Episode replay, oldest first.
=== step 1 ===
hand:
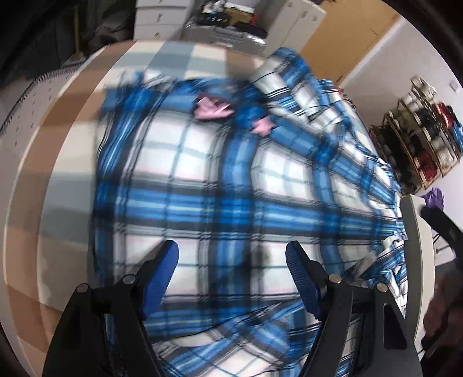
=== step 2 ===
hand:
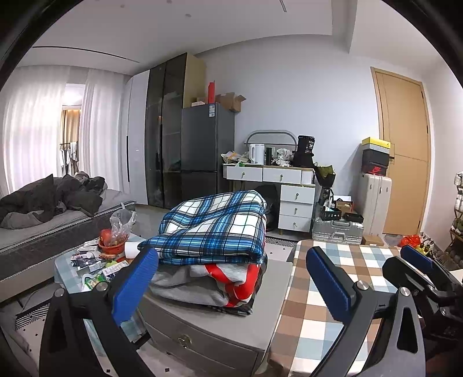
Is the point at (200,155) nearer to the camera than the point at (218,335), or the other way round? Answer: point at (218,335)
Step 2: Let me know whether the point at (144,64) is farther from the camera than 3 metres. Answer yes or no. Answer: No
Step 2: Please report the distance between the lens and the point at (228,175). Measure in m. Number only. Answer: 1.611
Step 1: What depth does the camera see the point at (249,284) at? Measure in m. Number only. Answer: 0.113
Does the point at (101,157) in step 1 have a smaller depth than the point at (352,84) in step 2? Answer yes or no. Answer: Yes
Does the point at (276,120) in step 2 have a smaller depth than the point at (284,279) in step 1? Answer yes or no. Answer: No
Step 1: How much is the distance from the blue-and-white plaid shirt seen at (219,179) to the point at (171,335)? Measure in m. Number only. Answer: 0.114
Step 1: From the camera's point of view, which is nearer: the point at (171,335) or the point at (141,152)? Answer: point at (171,335)
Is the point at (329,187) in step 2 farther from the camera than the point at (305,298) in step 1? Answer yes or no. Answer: Yes
